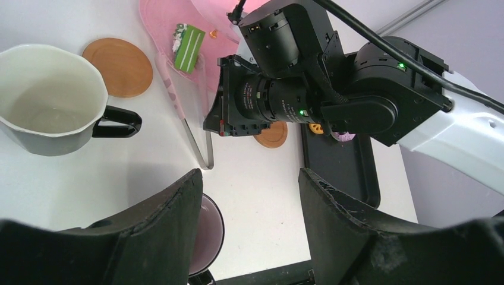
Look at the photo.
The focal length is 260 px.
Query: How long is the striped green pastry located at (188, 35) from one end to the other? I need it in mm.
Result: I'd put the striped green pastry located at (188, 35) at 68 mm.
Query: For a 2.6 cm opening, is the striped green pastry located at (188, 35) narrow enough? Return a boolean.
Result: False
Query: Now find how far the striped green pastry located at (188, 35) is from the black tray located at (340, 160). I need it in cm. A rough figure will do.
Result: 42 cm
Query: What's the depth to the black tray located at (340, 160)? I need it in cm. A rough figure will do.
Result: About 59 cm from the camera.
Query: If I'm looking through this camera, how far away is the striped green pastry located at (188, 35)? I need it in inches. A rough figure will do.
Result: I'd estimate 15 in.
